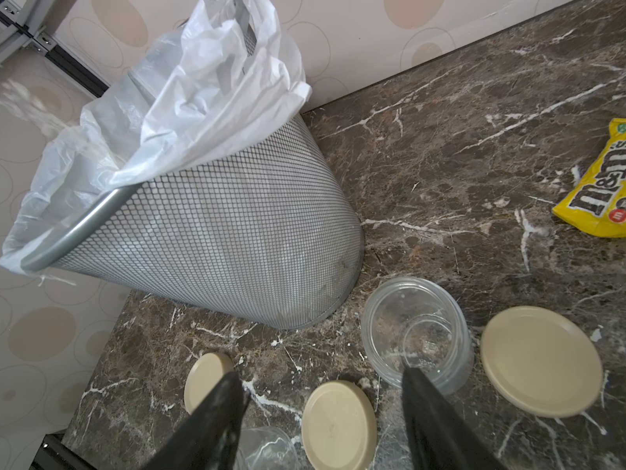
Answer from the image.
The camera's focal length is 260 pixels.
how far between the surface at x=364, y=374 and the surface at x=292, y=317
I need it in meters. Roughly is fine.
About 0.11 meters

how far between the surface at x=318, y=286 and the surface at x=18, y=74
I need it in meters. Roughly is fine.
About 0.83 meters

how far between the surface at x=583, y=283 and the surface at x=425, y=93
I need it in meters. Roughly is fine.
About 0.35 meters

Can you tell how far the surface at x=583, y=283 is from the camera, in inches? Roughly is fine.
About 9 inches

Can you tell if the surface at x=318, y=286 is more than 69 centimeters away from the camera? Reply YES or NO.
NO

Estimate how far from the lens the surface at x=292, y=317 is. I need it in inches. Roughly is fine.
About 13 inches

